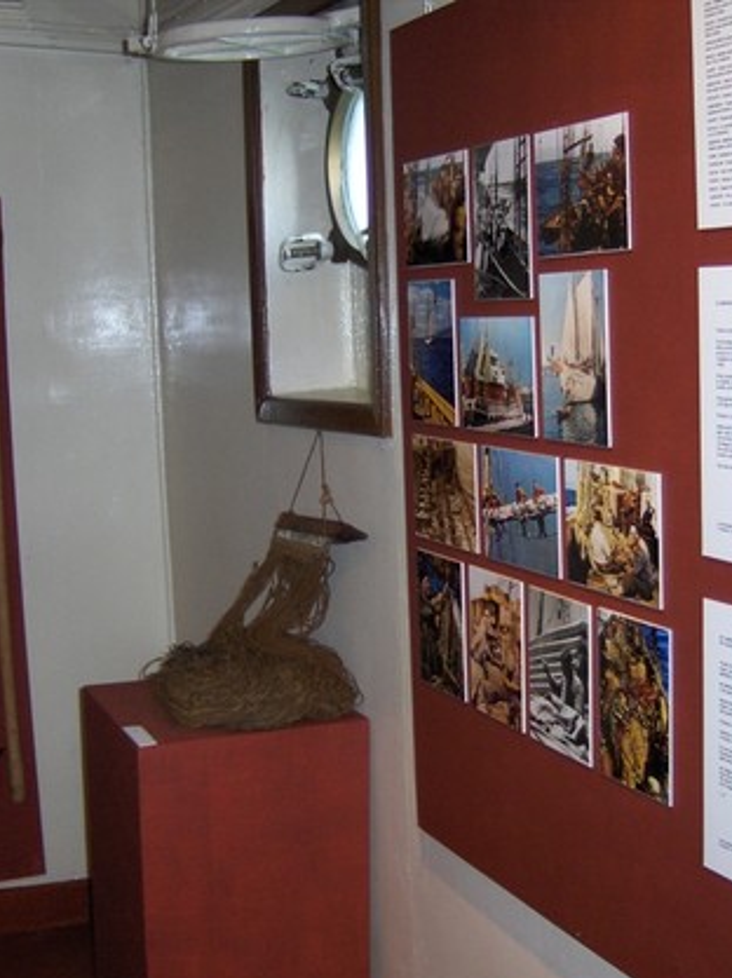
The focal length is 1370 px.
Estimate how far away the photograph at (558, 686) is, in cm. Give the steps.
Endpoints: (558, 596), (558, 752)
Real size ≈ 20.2 cm
Size in the image = 752 - 596 = 156 px
Depth = focal length * real size / size in the image = 1370 * 20.2 / 156 = 177.4 cm
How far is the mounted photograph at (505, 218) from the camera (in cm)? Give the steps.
Endpoints: (498, 140), (502, 299)
Real size ≈ 21.1 cm
Size in the image = sqrt((502 - 498)^2 + (299 - 140)^2) = 159 px
Depth = focal length * real size / size in the image = 1370 * 21.1 / 159 = 181.8 cm
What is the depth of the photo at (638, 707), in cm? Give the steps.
Endpoints: (635, 620), (633, 789)
Real size ≈ 20.0 cm
Size in the image = sqrt((635 - 633)^2 + (789 - 620)^2) = 169 px
Depth = focal length * real size / size in the image = 1370 * 20.0 / 169 = 162.1 cm
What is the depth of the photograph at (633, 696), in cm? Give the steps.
Endpoints: (635, 620), (633, 789)
Real size ≈ 20.0 cm
Size in the image = sqrt((635 - 633)^2 + (789 - 620)^2) = 169 px
Depth = focal length * real size / size in the image = 1370 * 20.0 / 169 = 162.1 cm
